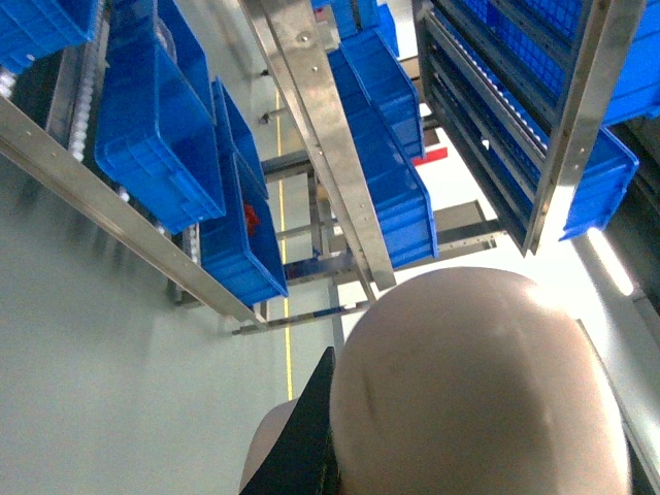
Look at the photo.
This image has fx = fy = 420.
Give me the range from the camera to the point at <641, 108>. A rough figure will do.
About 95 centimetres.

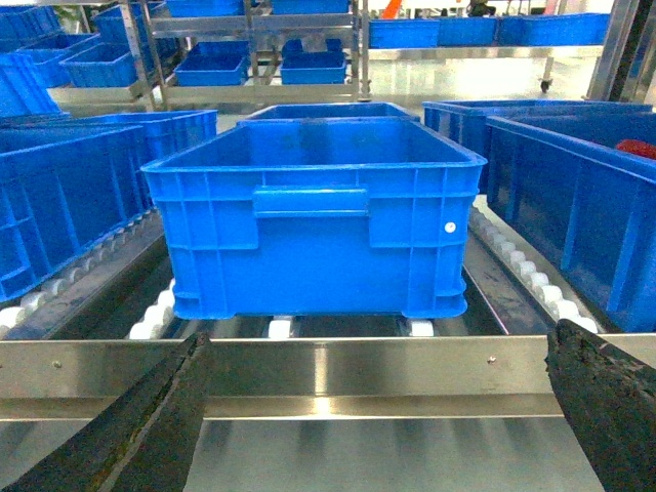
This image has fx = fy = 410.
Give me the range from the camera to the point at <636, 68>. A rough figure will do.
About 95 centimetres.

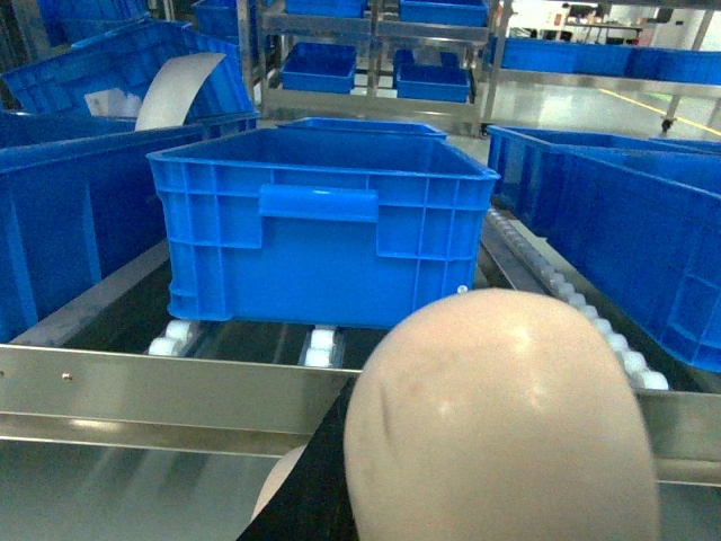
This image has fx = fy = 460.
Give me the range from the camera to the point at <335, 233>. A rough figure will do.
About 42 centimetres.

